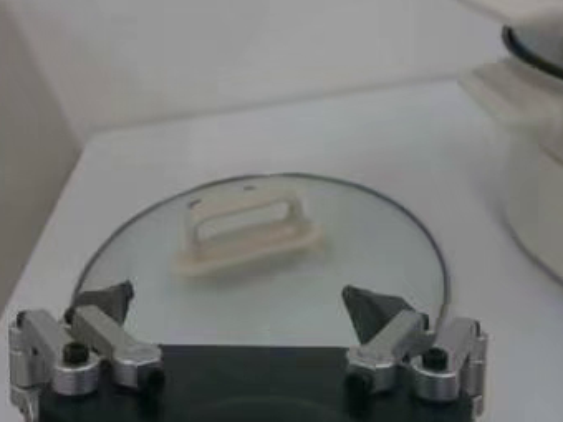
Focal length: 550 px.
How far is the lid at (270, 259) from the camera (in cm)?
44.4
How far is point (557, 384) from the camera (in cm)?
30.3
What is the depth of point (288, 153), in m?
0.58
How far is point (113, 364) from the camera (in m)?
0.15
